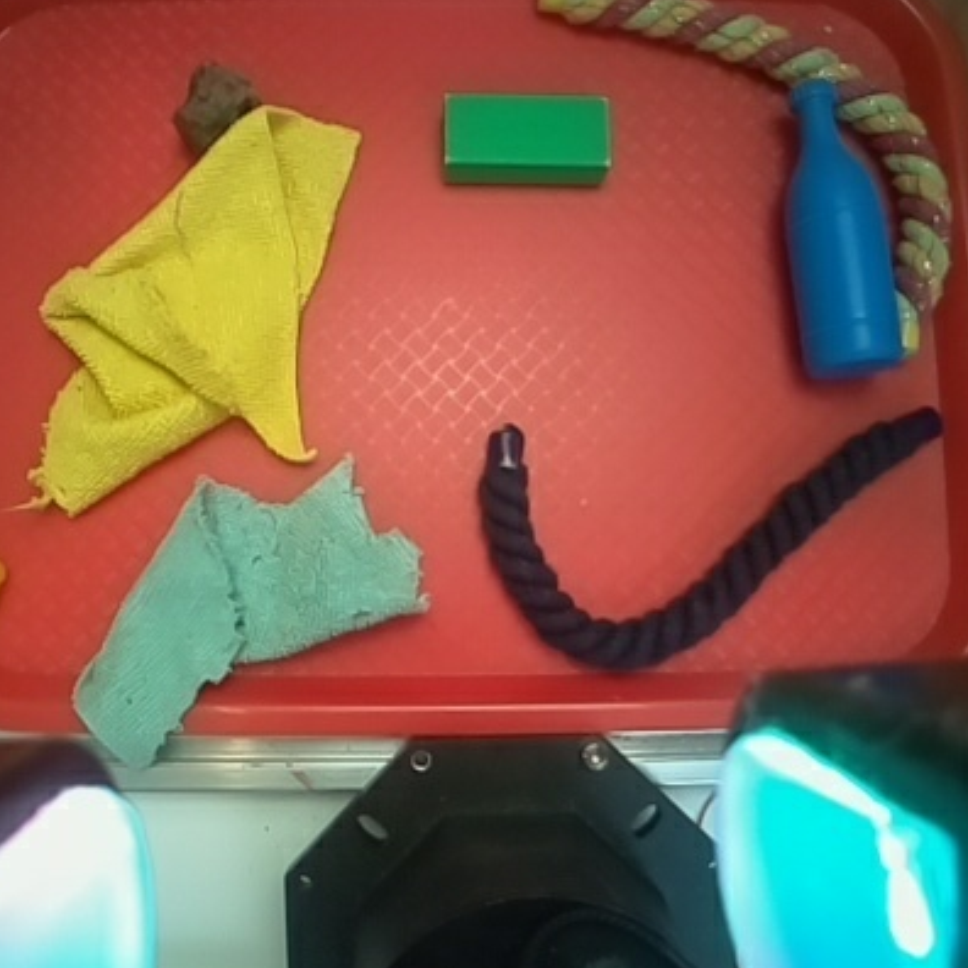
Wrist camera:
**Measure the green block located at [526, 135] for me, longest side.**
6 cm

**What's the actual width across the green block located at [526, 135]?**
3 cm

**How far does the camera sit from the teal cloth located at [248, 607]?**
29 cm

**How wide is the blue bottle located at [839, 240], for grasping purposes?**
4 cm

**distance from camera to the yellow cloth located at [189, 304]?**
29 cm

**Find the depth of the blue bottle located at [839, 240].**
28 cm

